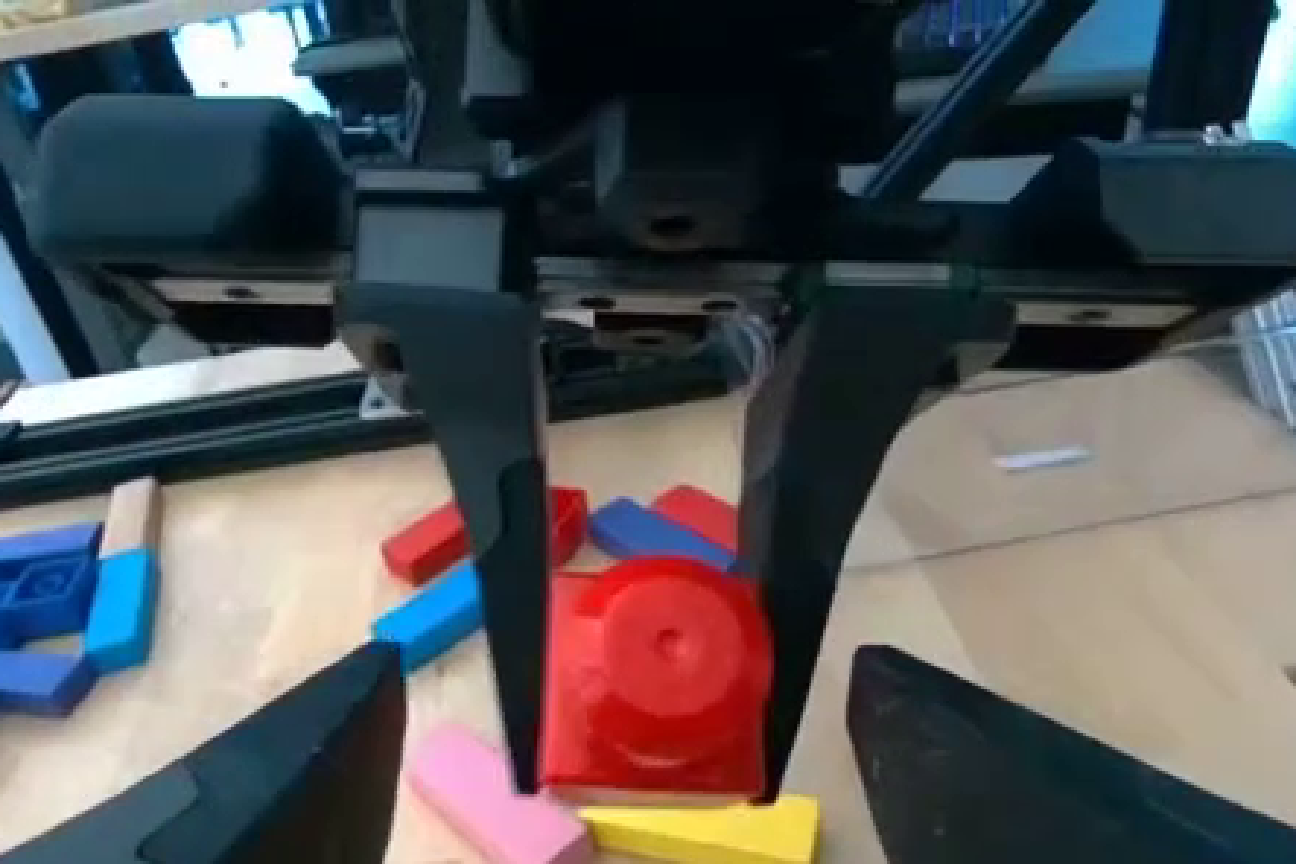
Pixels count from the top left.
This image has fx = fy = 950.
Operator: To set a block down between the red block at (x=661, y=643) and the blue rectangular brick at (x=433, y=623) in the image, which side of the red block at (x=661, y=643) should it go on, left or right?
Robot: left
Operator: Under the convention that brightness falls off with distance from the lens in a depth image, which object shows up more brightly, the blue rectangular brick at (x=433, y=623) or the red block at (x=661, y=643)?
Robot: the red block
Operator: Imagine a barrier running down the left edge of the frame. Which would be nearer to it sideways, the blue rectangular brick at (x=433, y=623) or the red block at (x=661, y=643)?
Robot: the blue rectangular brick
